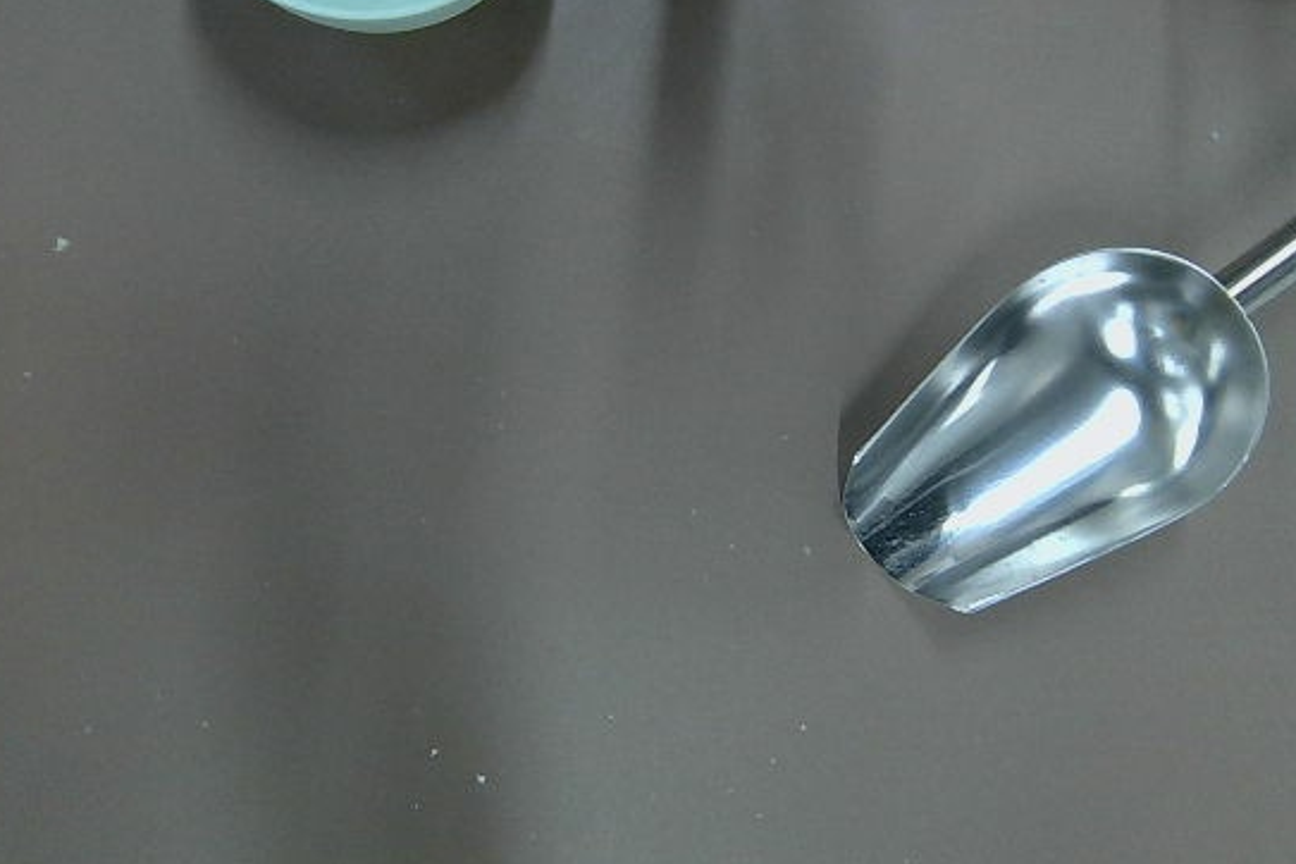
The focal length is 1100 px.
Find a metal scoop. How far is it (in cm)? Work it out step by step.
Pixel: (1101, 402)
Edge pixels: (1072, 259), (1196, 507)
Apparent span = √((1196 − 1072)² + (507 − 259)²) = 277 px
Physical span ≈ 9.5 cm
Depth = focal length × physical span ÷ apparent span = 1100 × 9.5 ÷ 277 = 37.7 cm
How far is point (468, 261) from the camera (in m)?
0.407
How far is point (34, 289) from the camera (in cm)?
40.0
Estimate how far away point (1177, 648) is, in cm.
40.7
